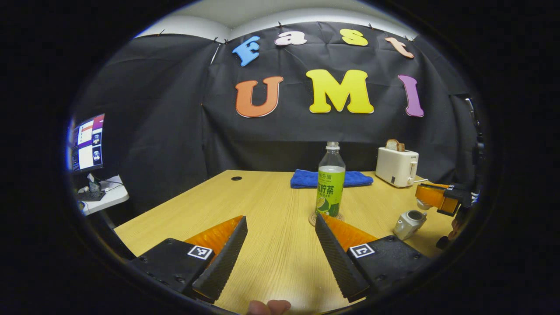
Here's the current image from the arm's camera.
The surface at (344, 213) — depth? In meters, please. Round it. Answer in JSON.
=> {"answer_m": 0.32}
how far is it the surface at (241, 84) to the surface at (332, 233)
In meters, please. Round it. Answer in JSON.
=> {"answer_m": 0.92}
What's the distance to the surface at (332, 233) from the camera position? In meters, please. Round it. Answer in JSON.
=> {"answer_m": 0.10}
